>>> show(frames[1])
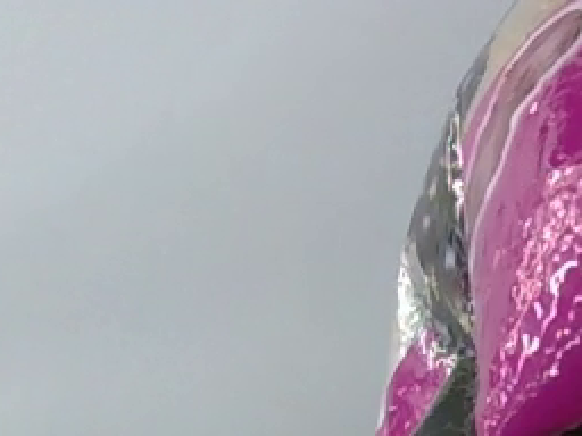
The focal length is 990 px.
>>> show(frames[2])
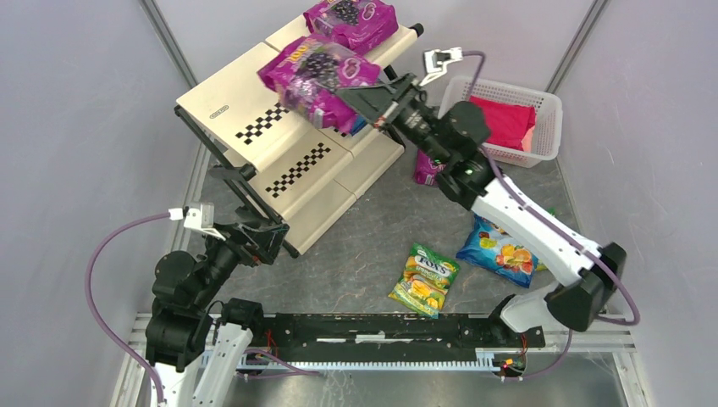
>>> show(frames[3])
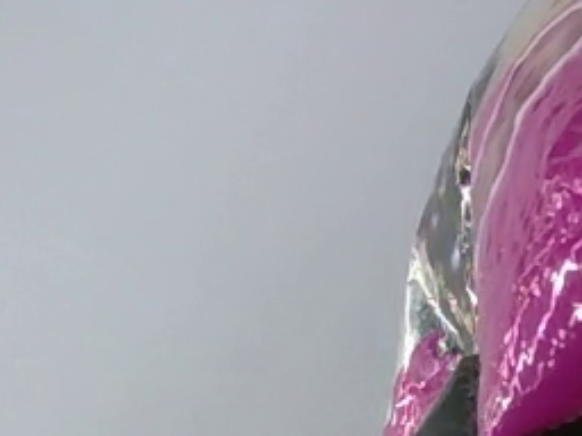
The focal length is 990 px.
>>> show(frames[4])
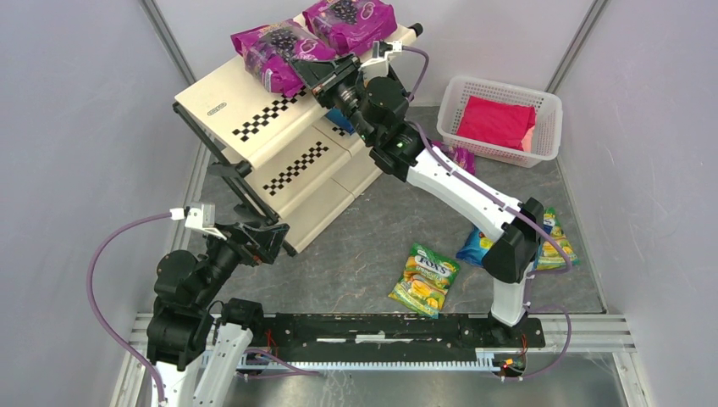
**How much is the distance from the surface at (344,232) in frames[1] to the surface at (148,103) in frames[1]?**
Approx. 0.160 meters.

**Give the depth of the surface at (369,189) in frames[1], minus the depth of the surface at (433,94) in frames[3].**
0.095 meters.

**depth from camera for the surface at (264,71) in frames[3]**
Approx. 0.631 meters.

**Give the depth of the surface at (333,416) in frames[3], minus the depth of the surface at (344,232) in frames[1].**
-0.116 meters.

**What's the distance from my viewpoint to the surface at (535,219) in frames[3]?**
Approx. 0.095 meters.

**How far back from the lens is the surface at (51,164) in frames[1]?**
Approx. 0.748 meters.

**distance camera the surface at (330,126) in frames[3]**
Approx. 0.620 meters.

